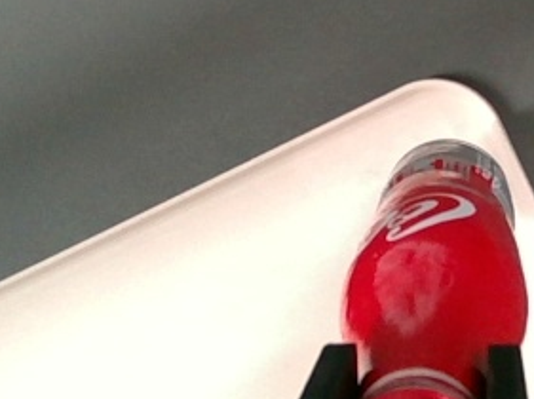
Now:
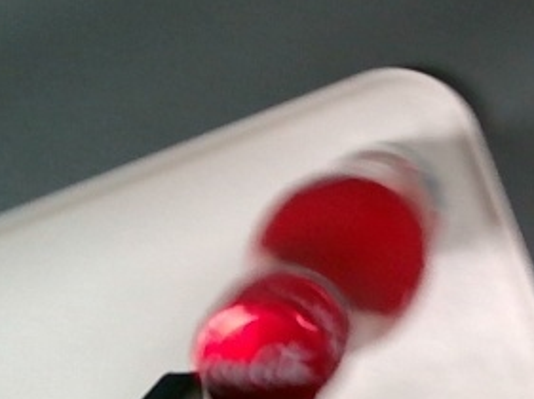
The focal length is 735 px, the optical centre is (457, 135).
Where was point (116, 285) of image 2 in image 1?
[216, 276]
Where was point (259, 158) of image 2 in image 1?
[322, 164]
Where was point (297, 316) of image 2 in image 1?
moved
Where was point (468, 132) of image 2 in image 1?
[496, 130]
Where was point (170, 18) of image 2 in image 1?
[238, 50]
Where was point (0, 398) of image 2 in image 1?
[134, 370]
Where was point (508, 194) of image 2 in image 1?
out of view
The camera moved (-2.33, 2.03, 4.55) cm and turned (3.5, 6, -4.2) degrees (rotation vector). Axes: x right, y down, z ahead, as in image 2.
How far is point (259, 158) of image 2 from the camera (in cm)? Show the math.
Same point in image 1: (322, 164)
Lens distortion: small
Without the rotation = (322, 164) rotated by (-3.5, -6, 4.2) degrees = (236, 197)
Disparity in y = 197 - 158 = 39 px
Pixels from centre = 197 - 135 = 62 px
Depth = (focal length * move down - pixels from centre * move ahead) / disparity = (735 * 2.03 - 62 * 4.55) / 39 = (1492.05 - 282.1) / 39 = 1209.95 / 39 = 31.0 cm
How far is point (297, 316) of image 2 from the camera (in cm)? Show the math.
Same point in image 1: it moved, so can't triangulate
Estimated depth ~ 16.6 cm
